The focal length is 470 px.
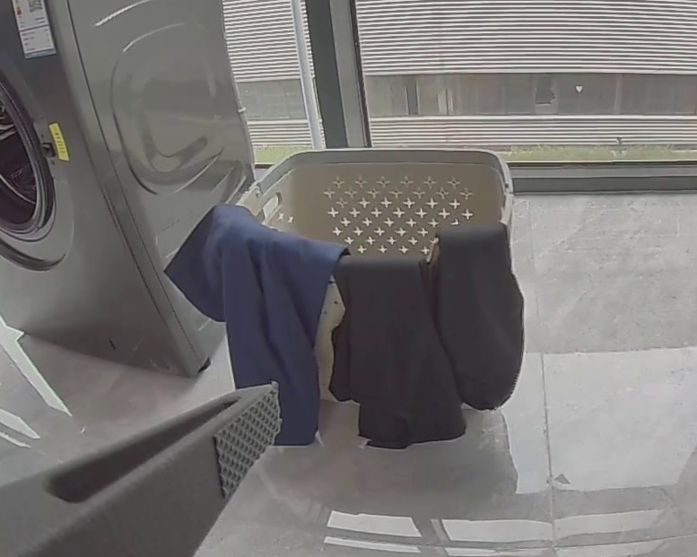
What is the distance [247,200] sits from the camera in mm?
686

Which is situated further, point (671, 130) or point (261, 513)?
point (671, 130)

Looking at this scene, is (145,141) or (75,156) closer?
(75,156)

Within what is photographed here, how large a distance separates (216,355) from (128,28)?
593mm

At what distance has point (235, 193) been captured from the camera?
96.0 cm

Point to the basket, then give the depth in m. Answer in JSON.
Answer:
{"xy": [392, 204], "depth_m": 0.794}

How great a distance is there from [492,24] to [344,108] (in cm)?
43.8

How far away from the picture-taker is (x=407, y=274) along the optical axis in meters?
0.55

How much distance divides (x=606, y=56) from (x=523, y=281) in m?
0.65

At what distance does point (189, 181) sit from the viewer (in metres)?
0.82

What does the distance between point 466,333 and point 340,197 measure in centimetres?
36.6

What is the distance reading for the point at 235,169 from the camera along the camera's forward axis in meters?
0.95

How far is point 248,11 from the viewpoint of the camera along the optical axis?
1.16 meters

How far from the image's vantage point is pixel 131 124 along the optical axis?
66.7 centimetres

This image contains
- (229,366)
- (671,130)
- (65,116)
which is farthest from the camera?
(671,130)

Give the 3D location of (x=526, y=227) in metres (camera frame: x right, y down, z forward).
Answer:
(0.433, -0.116, 1.097)

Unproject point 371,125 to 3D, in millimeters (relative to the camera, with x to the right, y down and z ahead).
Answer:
(57, -435, 1305)

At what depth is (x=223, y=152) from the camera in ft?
2.96
